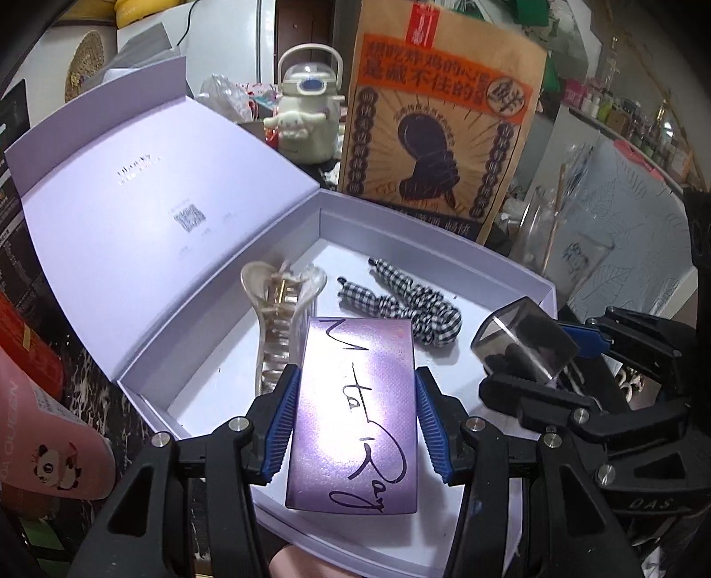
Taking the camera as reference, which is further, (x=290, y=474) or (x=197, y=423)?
(x=197, y=423)

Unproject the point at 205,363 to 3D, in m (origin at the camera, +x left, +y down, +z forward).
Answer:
(0.108, 0.045, 0.175)

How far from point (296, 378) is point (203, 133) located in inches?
9.41

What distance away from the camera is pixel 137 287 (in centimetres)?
12.8

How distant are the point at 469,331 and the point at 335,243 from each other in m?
0.150

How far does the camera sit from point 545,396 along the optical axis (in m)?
0.083

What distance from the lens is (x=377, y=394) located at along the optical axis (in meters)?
0.107

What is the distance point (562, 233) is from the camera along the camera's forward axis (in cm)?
20.3

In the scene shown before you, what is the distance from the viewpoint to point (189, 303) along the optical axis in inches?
5.69

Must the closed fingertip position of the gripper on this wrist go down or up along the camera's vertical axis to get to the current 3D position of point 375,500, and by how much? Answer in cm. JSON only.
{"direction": "down", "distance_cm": 4.0}

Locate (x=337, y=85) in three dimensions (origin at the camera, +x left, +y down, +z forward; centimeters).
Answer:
(2.5, -31.1, 30.2)

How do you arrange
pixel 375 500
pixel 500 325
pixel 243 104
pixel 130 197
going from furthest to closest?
1. pixel 243 104
2. pixel 130 197
3. pixel 500 325
4. pixel 375 500

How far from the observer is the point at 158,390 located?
136mm

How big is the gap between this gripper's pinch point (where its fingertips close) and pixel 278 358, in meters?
0.050

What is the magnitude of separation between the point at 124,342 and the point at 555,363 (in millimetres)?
222

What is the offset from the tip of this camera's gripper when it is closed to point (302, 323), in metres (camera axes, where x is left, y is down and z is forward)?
(0.030, -0.022, 0.026)

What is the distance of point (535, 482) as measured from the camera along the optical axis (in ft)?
0.172

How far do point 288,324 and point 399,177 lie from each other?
6.07 inches

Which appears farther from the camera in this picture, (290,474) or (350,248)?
(350,248)

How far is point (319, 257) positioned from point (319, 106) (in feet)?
0.757

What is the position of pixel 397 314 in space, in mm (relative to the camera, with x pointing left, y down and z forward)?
(-31, 9, 196)

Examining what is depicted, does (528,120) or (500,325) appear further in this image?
(528,120)

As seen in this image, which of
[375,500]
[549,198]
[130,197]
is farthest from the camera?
[549,198]

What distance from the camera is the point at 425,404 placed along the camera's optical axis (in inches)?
3.76

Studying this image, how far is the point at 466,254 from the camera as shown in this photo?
20.7 centimetres

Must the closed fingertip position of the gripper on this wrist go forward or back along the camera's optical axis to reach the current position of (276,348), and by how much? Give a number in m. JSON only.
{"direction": "forward", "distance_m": 0.024}

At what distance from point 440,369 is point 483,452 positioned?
130mm
